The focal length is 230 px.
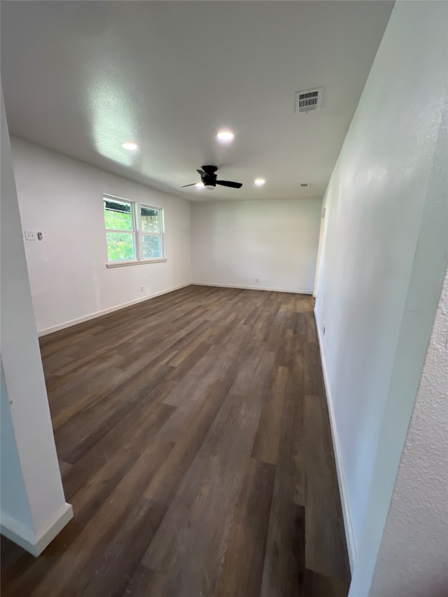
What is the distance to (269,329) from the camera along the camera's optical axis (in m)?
3.71

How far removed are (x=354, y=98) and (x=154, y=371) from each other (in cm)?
297

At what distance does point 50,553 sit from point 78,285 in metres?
3.42

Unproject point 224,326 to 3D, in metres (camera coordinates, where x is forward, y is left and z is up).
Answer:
(3.77, -0.01, -0.45)

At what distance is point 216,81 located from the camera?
1664 mm

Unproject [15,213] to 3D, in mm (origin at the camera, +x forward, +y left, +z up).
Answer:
(778, 697, 284)

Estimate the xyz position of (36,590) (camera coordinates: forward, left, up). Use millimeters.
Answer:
(894, 723, -1123)

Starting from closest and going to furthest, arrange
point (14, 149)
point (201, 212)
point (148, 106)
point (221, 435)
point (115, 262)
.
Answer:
point (221, 435) → point (148, 106) → point (14, 149) → point (115, 262) → point (201, 212)

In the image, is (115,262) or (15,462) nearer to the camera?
(15,462)

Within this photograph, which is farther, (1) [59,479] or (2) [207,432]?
(2) [207,432]

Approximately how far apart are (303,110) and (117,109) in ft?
5.31

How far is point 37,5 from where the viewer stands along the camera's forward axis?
116 cm

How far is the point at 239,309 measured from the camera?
4.73 m

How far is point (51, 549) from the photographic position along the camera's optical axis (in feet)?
3.34

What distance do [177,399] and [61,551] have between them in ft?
3.49

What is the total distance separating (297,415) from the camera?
1873mm

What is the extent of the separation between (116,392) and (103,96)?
8.13 ft

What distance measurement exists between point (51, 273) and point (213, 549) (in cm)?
363

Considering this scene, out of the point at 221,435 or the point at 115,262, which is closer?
the point at 221,435

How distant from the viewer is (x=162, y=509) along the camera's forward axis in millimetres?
1181

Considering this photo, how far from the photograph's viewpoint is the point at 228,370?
247 cm

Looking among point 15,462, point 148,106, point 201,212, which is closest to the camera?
point 15,462

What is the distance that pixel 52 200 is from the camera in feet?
10.6
